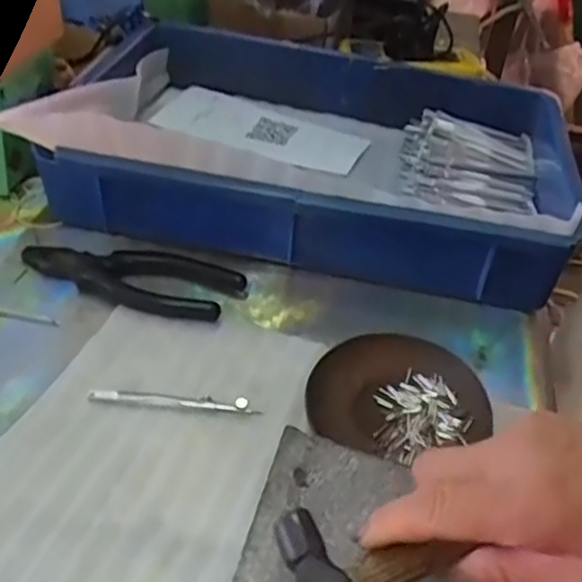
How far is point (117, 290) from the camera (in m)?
0.49
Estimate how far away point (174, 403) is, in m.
0.42
